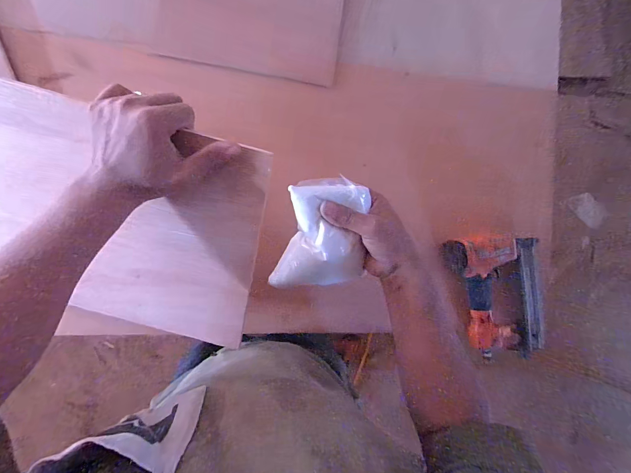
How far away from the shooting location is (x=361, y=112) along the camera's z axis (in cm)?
54.1

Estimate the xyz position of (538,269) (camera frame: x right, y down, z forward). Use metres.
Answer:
(0.386, 0.055, 0.509)

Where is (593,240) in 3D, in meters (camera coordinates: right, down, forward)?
(0.384, 0.005, 0.403)

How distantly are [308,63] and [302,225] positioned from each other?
339mm

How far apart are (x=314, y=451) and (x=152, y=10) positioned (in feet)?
2.094

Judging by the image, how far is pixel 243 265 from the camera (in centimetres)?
39.0

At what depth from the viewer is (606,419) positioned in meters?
0.414

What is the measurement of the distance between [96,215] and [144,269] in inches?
5.22

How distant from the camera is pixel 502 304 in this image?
0.516m

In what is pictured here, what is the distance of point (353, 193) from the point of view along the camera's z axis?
0.352 meters

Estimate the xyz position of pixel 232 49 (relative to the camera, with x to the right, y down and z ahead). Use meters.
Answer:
(-0.141, -0.322, 0.517)

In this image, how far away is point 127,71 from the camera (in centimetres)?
49.5

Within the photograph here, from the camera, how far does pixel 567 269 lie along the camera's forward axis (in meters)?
0.456

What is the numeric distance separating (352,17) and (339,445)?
60.1 centimetres

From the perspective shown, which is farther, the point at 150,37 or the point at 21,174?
the point at 150,37

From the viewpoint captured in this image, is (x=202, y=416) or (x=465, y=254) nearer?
(x=202, y=416)

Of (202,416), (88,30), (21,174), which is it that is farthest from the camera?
(88,30)

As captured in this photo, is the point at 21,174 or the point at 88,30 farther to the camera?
the point at 88,30

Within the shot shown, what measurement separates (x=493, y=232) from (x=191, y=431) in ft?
1.563

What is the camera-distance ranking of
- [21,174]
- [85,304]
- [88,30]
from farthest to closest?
[88,30] → [85,304] → [21,174]

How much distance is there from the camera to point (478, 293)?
20.29 inches

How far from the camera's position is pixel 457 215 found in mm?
501

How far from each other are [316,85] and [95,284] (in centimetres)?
46.1
